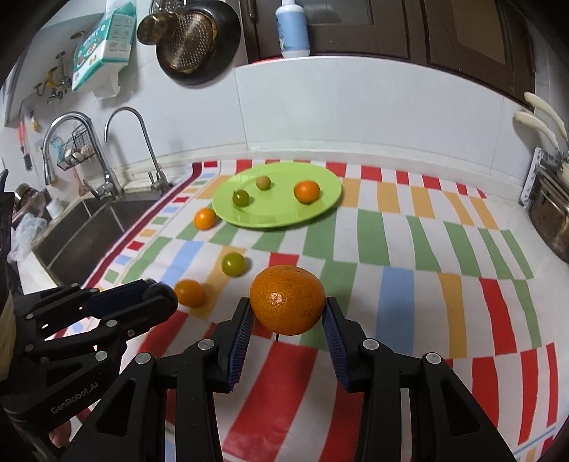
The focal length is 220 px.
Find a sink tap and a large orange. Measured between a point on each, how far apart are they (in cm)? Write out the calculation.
Sink tap: at (160, 183), depth ≈ 47.3 cm
Large orange: at (287, 295), depth ≈ 10.0 cm
Difference in the image plane ≈ 36.7 cm
Depth difference = 47.3 - 10.0 = 37.3 cm
Straight-line distance = sqrt(difference in the image plane^2 + depth difference^2) = sqrt(36.7^2 + 37.3^2) = 52.3 cm
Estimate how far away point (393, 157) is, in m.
0.385
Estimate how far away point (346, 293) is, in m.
0.218
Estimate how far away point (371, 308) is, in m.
0.200
